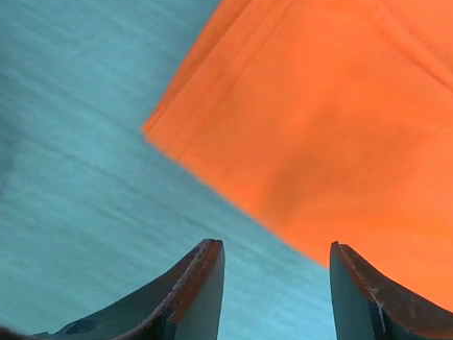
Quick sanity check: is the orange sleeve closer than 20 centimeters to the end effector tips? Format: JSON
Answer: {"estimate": true}
